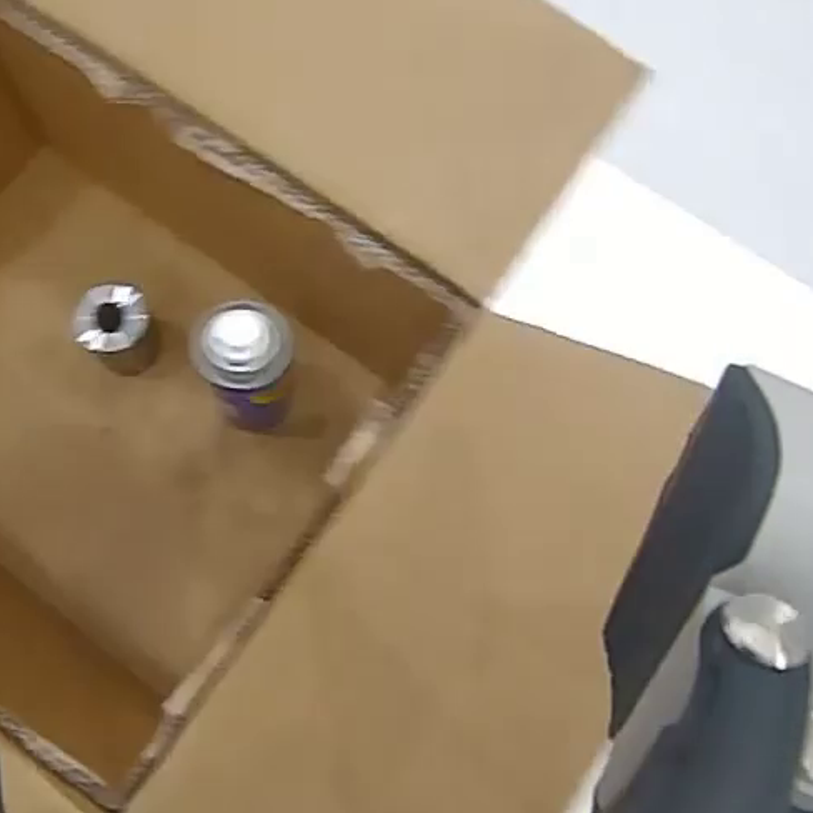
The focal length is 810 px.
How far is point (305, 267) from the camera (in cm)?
41.3
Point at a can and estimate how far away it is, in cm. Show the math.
Pixel: (242, 340)
Edges: (192, 358), (290, 368)
Span in the image = √((290 − 192)² + (368 − 358)²) = 99 px
Actual span ≈ 4.6 cm
Depth = focal length × actual span / span in the image = 810 × 4.6 / 99 = 37.6 cm
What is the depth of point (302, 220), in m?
0.35
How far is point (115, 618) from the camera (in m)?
0.43
